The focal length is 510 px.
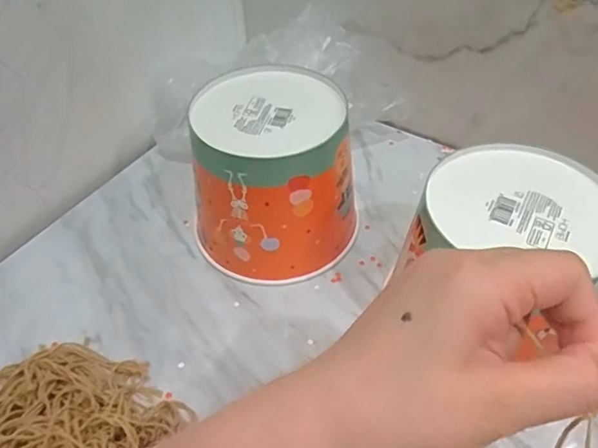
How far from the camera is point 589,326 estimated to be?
202mm

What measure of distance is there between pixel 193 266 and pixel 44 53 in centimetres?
22.7

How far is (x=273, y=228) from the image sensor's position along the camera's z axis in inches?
16.71

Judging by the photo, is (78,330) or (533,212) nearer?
(533,212)

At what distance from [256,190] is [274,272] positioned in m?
0.092

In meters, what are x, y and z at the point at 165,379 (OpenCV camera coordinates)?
(-0.106, 0.124, 0.411)

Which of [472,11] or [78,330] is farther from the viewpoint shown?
[472,11]

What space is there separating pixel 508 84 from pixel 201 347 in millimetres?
388

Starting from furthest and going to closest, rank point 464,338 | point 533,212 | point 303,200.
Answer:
point 303,200 → point 533,212 → point 464,338

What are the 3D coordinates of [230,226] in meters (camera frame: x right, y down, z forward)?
(-0.058, 0.002, 0.433)

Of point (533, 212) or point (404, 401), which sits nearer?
point (404, 401)

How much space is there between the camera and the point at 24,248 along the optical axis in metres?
0.502

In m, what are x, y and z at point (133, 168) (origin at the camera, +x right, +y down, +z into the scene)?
(-0.185, -0.061, 0.573)

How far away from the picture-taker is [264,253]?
44.1 cm

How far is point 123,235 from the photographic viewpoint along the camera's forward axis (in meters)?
0.507

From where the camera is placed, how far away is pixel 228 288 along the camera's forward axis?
463 millimetres

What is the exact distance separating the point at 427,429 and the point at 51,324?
367 millimetres

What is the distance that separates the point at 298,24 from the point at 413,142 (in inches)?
7.34

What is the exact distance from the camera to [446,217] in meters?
0.345

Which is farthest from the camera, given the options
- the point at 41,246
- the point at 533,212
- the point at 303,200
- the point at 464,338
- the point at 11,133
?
the point at 41,246

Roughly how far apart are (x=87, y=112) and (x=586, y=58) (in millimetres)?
471

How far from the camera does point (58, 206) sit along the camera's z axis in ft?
1.798

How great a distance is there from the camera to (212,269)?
47.7cm
